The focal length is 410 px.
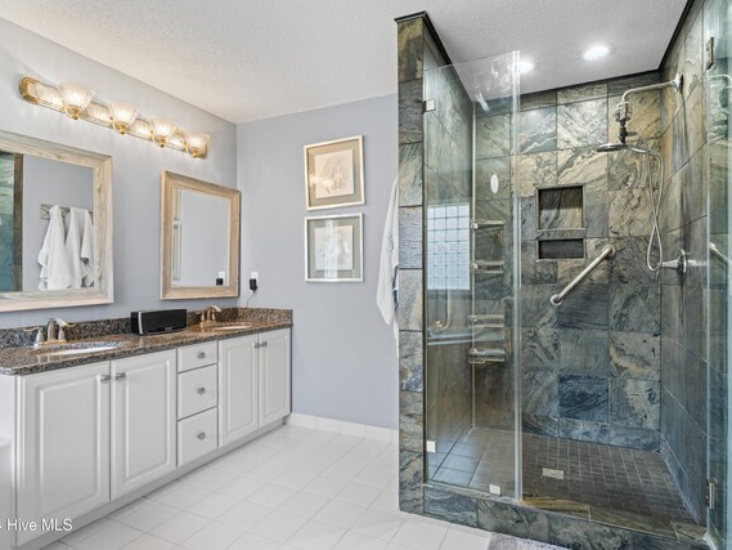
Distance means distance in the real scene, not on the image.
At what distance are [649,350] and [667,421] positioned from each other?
446 mm

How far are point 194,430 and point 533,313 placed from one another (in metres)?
2.43

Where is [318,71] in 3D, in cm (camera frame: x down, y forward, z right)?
(-134, 268, -31)

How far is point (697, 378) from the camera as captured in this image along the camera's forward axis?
1.86 metres

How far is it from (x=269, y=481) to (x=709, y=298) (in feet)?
7.93

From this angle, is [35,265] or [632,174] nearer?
[35,265]

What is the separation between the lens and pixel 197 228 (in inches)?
126

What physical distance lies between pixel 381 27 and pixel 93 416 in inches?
96.2

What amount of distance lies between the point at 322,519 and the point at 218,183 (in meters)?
2.65

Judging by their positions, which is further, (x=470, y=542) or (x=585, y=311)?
(x=585, y=311)

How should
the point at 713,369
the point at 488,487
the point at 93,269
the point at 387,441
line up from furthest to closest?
the point at 387,441
the point at 93,269
the point at 488,487
the point at 713,369

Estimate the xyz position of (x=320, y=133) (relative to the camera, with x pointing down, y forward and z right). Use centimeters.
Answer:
(-114, 327, -36)

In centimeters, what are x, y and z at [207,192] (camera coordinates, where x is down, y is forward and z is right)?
(-67, 329, -128)

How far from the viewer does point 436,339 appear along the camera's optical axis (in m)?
2.22

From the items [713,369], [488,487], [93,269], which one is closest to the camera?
[713,369]

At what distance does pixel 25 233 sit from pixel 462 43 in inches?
103

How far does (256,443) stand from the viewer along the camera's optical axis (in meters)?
2.97

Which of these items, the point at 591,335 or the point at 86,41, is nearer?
the point at 86,41

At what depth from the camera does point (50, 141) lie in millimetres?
2317

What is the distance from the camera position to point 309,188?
3.29m

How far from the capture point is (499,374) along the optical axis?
2.40 metres

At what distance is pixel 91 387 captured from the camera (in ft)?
6.36

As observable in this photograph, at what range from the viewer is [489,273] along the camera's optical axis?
2292mm
